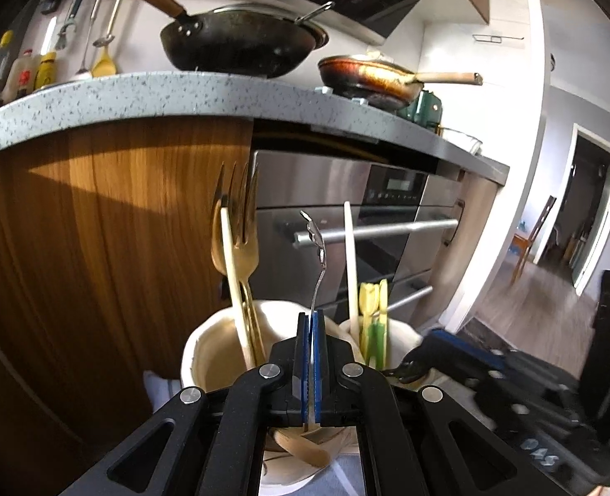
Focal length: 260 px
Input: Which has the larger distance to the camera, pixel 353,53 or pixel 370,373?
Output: pixel 353,53
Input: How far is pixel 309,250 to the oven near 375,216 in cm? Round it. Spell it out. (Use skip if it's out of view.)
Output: fifteen centimetres
